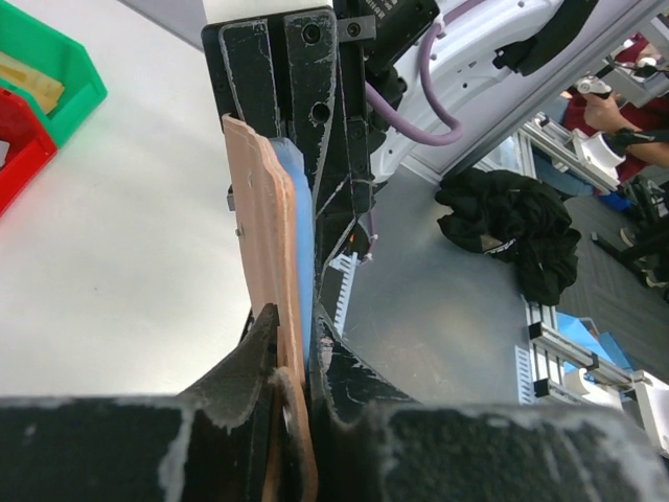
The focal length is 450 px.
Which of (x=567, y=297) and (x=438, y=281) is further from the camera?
(x=567, y=297)

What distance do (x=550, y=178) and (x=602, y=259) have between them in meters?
2.095

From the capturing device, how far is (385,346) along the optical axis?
25.58 inches

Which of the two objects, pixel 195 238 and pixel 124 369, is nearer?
pixel 124 369

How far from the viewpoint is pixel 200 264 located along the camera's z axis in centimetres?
55.5

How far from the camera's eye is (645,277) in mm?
3368

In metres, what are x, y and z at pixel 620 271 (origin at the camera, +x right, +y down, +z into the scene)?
(1.963, 0.141, 3.253)

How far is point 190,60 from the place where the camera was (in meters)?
0.731

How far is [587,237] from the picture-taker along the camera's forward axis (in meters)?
3.253

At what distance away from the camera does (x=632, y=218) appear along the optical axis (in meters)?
3.877

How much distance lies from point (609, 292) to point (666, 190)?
1891 millimetres

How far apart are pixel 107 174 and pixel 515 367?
27.58 inches

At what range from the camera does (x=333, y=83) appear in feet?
0.634

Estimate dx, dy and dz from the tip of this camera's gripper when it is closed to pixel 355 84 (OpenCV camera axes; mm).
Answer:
(24, -103, 81)

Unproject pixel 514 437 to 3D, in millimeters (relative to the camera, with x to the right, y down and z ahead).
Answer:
(13, 14, 34)

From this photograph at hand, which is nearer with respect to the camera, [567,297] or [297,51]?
[297,51]

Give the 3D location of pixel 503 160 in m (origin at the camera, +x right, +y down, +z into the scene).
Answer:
(0.413, -0.222, 1.145)

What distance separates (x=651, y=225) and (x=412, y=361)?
12.886ft

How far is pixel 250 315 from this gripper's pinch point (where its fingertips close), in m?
0.433

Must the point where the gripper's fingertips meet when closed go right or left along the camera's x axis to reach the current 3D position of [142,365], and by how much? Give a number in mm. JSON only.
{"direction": "left", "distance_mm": 189}

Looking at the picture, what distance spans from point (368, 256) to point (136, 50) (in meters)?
0.483

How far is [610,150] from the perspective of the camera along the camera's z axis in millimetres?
1362

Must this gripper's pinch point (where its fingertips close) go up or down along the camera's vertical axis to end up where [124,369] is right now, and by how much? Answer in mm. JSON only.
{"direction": "down", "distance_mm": 103}

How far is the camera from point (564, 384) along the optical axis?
0.835m

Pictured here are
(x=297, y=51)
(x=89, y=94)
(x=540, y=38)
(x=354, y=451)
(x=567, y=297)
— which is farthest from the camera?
(x=567, y=297)

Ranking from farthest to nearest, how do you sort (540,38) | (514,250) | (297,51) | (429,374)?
(514,250)
(429,374)
(540,38)
(297,51)
